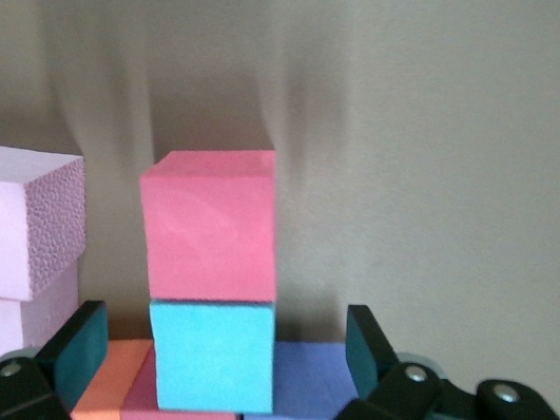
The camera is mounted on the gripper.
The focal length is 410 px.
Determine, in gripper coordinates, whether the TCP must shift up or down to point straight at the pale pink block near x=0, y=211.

Up.

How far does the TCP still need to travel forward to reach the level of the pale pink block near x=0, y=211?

2.4 centimeters.

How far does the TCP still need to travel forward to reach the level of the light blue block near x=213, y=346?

2.8 centimeters.

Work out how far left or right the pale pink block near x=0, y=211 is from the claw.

Left by 10.5 centimeters.

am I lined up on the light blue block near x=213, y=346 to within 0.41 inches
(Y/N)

N.

